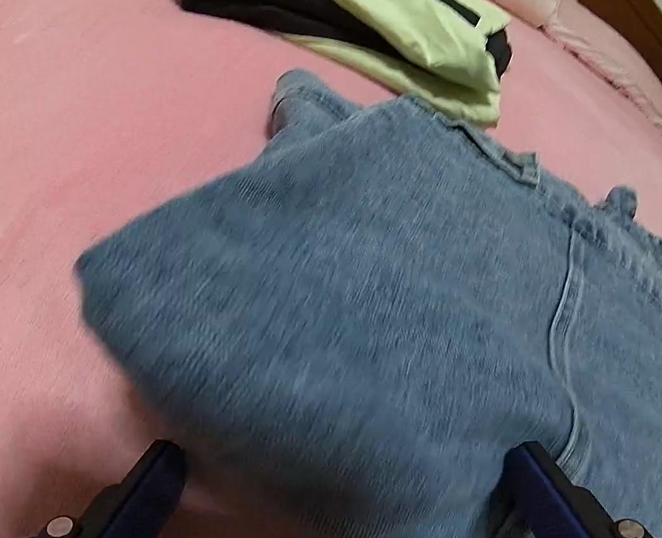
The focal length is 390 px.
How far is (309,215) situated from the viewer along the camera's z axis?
13.0 centimetres

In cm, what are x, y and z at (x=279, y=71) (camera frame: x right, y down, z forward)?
(-3.3, -12.6, 22.6)

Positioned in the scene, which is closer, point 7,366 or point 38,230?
point 7,366

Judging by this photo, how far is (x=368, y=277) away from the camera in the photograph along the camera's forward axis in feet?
0.409

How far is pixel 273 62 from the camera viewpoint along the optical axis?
23.0 centimetres

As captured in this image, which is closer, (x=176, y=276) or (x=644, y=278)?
(x=176, y=276)

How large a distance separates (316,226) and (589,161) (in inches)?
15.31

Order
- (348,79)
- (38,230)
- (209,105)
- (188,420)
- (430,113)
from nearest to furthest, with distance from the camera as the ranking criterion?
(188,420) < (38,230) < (209,105) < (430,113) < (348,79)

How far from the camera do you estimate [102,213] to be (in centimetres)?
13.4

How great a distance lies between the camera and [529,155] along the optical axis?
24.2 cm

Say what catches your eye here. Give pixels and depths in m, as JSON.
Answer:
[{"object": "jacket", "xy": [377, 315], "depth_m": 0.116}]

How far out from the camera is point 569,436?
0.115 meters

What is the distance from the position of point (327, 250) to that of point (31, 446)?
0.364 feet

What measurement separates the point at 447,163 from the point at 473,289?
3.05 inches

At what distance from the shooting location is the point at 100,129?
15.7 centimetres

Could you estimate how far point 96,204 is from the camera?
0.445 ft

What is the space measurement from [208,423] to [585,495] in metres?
0.094

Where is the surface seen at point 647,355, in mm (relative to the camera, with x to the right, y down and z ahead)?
(194, 44, 180)
